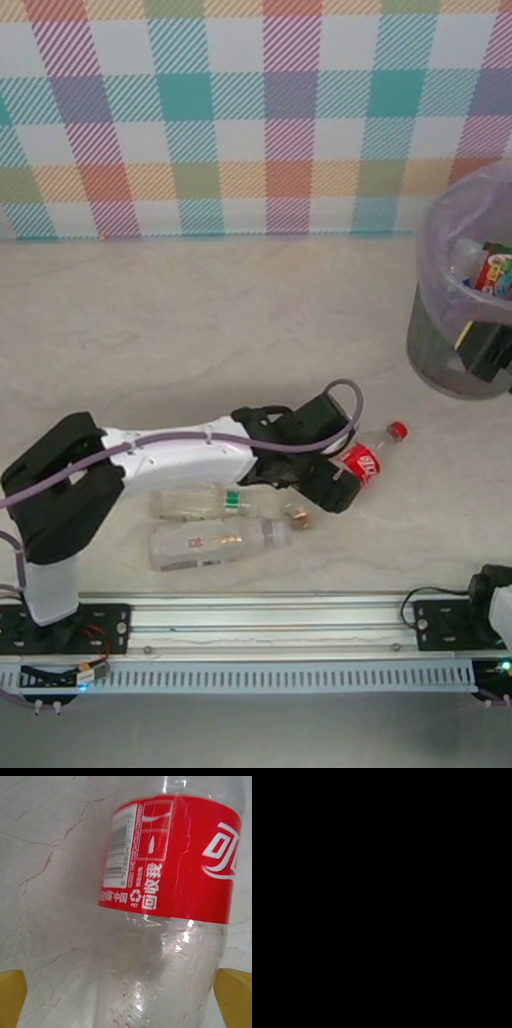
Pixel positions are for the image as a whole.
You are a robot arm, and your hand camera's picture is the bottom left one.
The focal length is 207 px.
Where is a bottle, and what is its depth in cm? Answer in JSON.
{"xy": [173, 881], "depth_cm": 7.4}
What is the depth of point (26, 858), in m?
0.124
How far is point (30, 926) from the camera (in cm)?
12.5
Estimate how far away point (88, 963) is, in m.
0.130
